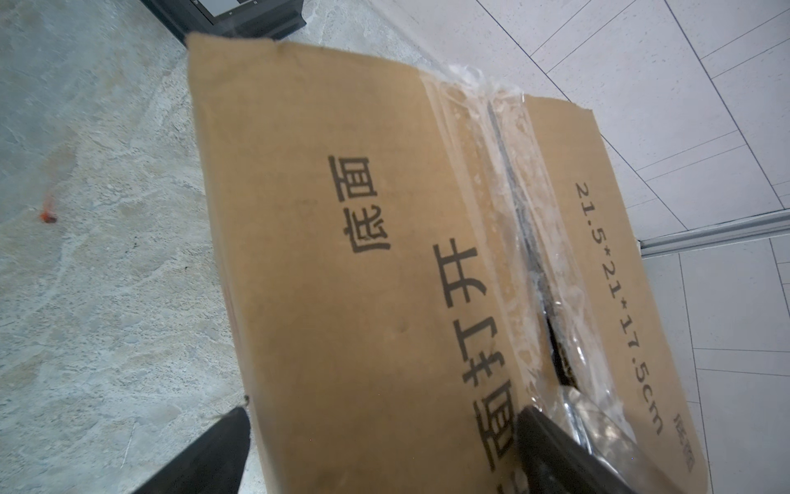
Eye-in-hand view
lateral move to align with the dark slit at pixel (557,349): 3 inches right
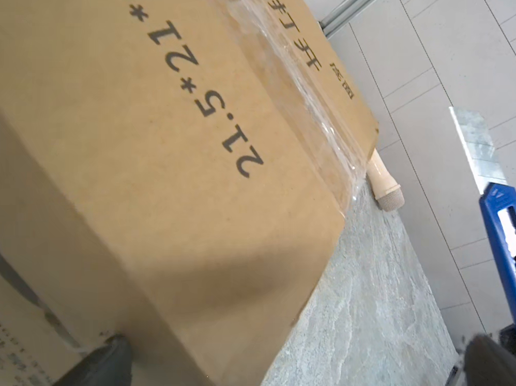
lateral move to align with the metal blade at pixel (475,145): 4 inches right
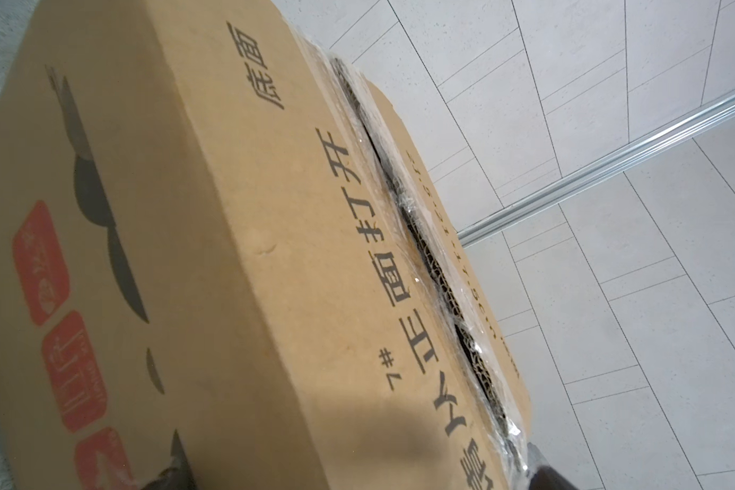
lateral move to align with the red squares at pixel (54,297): 4 inches left
